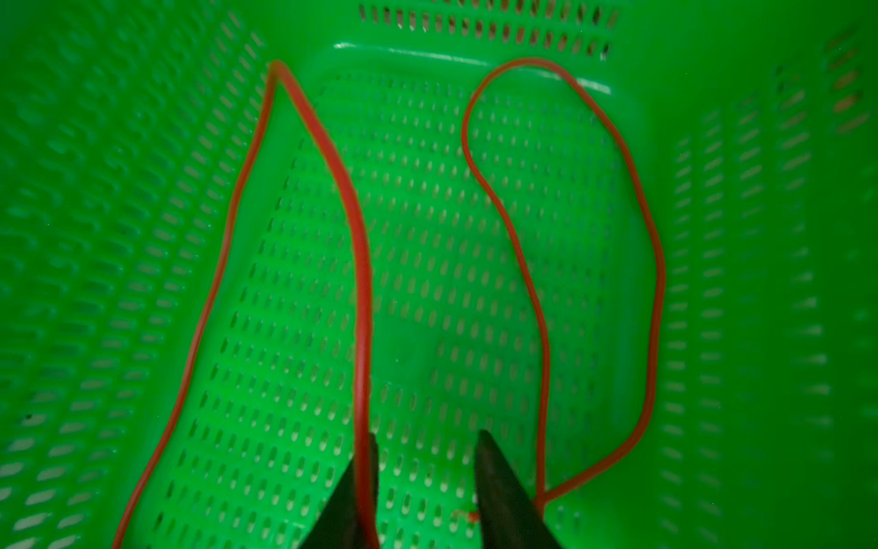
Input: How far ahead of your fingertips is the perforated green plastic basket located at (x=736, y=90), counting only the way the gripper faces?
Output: approx. 2.7 in
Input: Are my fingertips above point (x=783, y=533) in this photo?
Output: yes
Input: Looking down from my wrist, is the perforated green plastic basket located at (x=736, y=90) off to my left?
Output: no
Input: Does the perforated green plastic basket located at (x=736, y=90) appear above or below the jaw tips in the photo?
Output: above
